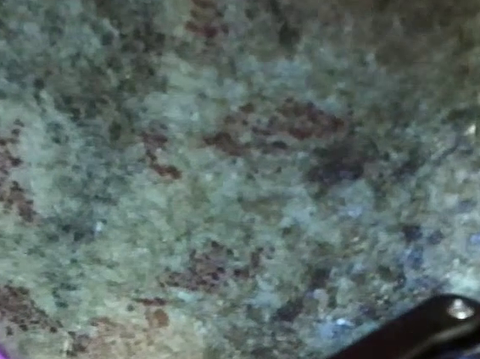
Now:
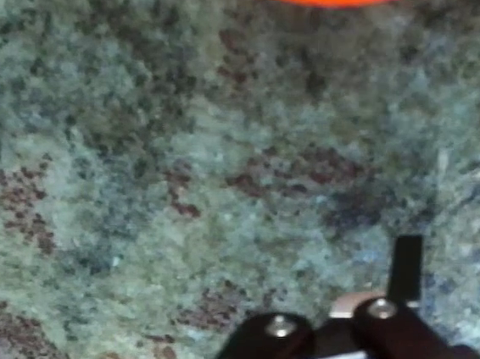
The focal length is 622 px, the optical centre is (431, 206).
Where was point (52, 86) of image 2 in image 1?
[16, 49]
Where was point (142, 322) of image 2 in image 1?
[131, 286]
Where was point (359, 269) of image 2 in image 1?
[345, 224]
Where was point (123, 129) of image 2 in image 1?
[94, 90]
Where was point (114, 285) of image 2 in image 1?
[99, 250]
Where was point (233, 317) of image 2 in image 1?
[222, 278]
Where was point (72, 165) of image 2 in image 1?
[45, 130]
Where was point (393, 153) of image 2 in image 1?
[372, 105]
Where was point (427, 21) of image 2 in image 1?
out of view
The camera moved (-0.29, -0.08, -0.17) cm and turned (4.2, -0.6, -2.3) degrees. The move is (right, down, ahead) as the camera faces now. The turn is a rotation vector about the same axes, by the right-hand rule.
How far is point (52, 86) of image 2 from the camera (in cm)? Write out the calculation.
In image 1: (16, 49)
Lens distortion: small
Corrected for the turn = (16, 49) rotated by (-4.2, 0.6, 2.3) degrees = (38, 82)
Disparity in x = 38 - 52 = -14 px
Pixels from centre = 38 - 431 = -393 px
Depth = (focal length * move right - pixels from centre * move ahead) / disparity = (622 * (-0.29) - (-393) * (-0.17)) / (-14) = (-180.38 - 66.81) / (-14) = -247.19 / (-14) = 17.7 cm
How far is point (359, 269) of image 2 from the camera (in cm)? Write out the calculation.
In image 1: (345, 224)
Lens distortion: small
Corrected for the turn = (345, 224) rotated by (-4.2, 0.6, 2.3) degrees = (350, 266)
Disparity in x = 350 - 359 = -9 px, too small to triangulate
Depth ≈ 19.7 cm
